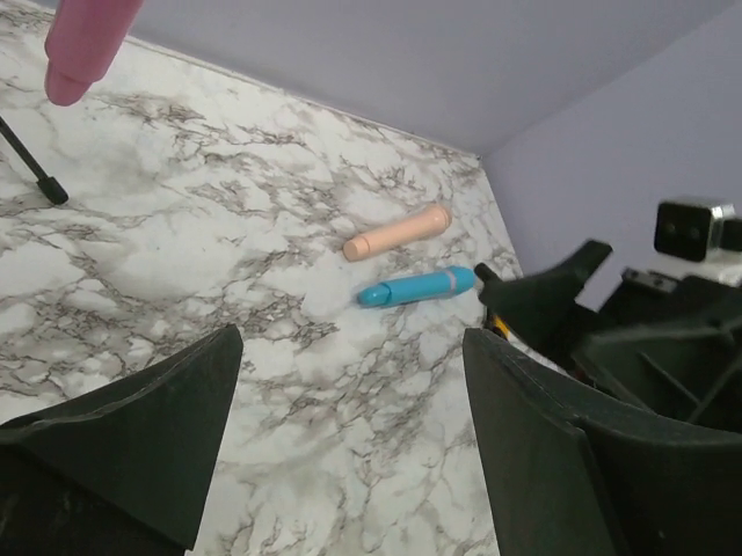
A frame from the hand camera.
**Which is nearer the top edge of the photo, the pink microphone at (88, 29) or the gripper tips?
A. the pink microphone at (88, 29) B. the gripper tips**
A

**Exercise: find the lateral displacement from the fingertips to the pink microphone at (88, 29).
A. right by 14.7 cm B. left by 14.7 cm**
B

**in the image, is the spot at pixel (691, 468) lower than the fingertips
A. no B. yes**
B

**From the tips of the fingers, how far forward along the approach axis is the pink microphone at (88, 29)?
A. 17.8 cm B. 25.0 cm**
A

